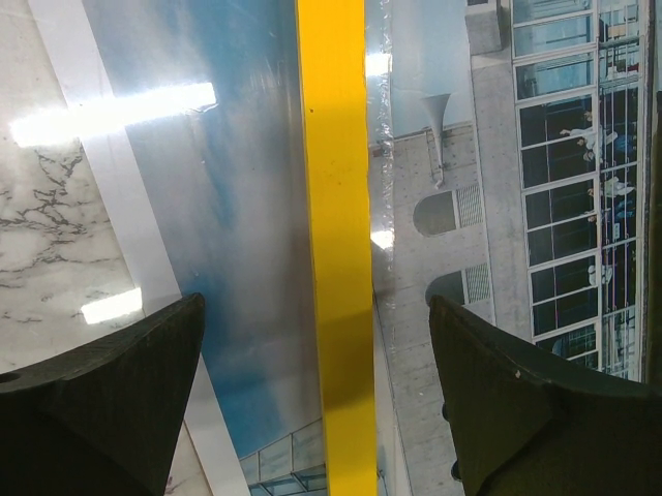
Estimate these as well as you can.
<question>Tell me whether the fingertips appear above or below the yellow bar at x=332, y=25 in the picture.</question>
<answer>The fingertips appear below the yellow bar at x=332, y=25 in the picture.</answer>
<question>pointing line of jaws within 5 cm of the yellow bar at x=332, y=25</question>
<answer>nope</answer>
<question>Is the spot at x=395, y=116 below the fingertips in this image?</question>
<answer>Nope.</answer>
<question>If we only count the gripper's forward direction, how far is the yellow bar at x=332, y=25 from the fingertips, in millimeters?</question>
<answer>Close to 51 mm.</answer>
